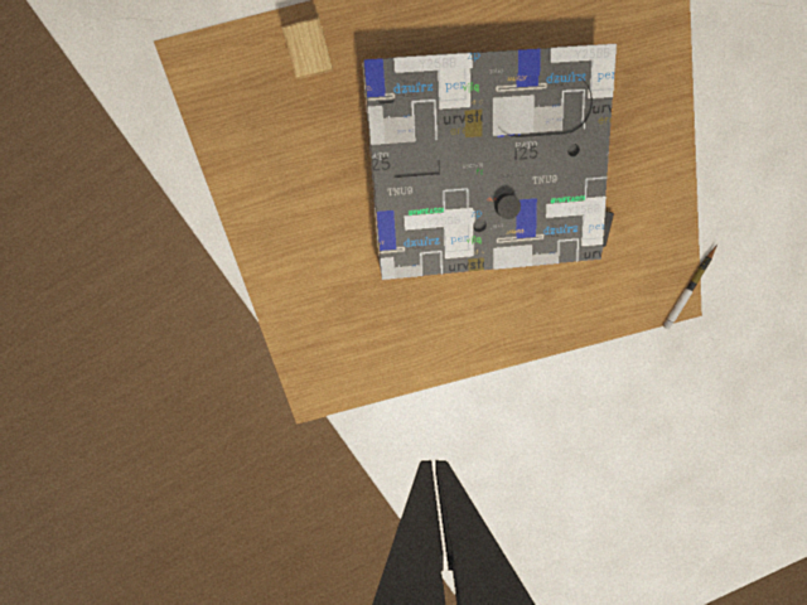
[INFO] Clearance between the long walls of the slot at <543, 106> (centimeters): 4.8 cm
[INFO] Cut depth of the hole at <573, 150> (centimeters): 0.7 cm
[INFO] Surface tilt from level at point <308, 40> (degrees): 0 degrees
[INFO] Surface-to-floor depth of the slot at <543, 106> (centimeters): 0.4 cm
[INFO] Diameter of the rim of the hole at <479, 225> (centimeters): 1.3 cm
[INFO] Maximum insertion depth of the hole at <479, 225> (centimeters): 0.5 cm
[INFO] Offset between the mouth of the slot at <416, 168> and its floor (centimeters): 0.4 cm
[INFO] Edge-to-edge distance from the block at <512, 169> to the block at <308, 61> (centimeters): 2.6 cm
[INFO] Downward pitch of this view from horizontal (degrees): 69 degrees
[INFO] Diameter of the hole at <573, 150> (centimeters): 1.1 cm
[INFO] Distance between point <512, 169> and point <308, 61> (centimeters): 19.4 cm
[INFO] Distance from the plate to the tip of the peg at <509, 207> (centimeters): 1.3 cm
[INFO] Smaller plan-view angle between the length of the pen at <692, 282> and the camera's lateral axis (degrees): 67 degrees
